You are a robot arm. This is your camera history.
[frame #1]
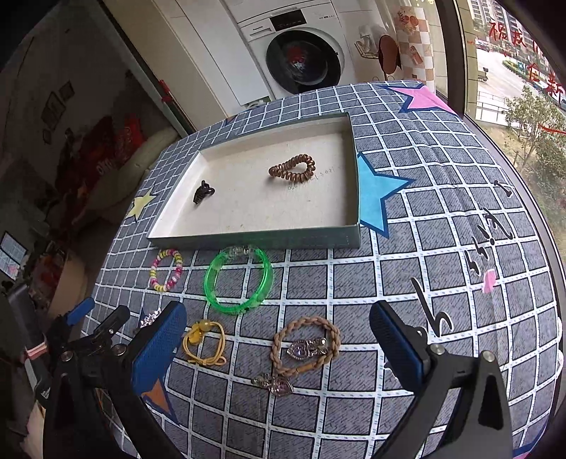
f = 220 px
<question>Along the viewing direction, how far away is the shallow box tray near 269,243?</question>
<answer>Estimated at 22.0 centimeters.</answer>
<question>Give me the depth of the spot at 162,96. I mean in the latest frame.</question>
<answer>Estimated at 97.0 centimeters.</answer>
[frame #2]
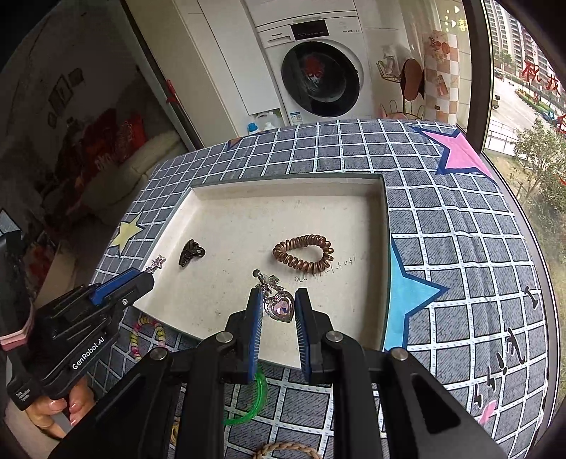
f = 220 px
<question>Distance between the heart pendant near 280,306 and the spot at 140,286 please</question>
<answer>It's about 12.9 centimeters.</answer>
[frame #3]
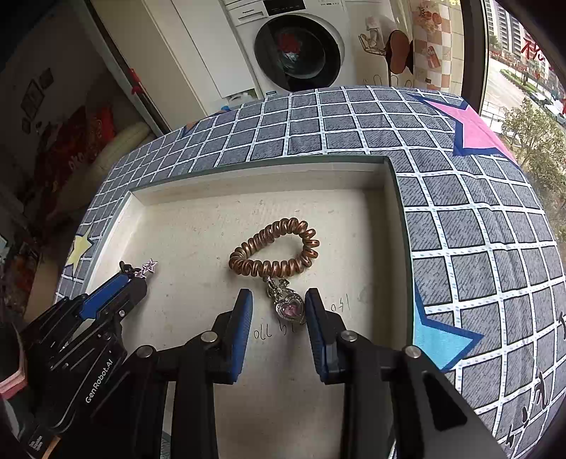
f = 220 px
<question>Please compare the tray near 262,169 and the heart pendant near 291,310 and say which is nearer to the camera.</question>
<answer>The heart pendant is in front.</answer>
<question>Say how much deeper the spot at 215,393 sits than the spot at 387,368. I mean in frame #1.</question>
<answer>3.5 centimeters, approximately.</answer>
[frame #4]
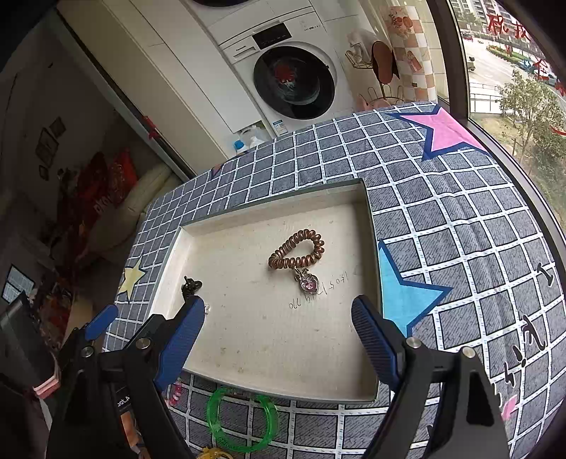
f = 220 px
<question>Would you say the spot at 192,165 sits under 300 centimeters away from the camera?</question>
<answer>Yes</answer>
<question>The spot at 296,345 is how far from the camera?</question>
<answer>Depth: 18.1 centimeters.</answer>
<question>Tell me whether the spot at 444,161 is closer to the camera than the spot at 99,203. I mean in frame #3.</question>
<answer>Yes</answer>
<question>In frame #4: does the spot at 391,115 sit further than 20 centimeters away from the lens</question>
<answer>Yes</answer>
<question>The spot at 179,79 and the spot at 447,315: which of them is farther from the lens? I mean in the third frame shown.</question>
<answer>The spot at 179,79 is the farther one.</answer>
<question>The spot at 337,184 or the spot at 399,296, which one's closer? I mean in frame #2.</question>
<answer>Looks like the spot at 399,296.</answer>
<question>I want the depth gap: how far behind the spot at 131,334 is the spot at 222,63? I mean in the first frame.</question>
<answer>Roughly 82.4 centimeters.</answer>
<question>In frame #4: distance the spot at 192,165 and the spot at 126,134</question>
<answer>Around 81.4 centimeters.</answer>
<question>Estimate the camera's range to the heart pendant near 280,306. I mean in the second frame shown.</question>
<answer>I'd estimate 12.4 centimeters.</answer>
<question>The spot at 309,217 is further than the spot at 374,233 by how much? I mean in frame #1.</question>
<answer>The spot at 309,217 is 3.5 centimeters farther back.</answer>
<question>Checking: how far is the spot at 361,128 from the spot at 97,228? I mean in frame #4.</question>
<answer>Somewhere around 190.7 centimeters.</answer>
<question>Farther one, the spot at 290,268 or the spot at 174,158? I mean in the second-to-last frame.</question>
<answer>It's the spot at 174,158.</answer>
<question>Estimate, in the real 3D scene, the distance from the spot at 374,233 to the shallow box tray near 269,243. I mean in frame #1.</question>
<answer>I'd say 10.5 centimeters.</answer>
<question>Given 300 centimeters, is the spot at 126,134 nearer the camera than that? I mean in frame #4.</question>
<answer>Yes</answer>
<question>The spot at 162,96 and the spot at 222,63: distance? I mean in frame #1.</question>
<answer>Around 46.5 centimeters, point to point.</answer>
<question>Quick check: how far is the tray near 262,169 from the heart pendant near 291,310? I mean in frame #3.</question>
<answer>The distance is about 11.2 centimeters.</answer>
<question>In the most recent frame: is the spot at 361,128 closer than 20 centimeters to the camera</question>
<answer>No</answer>
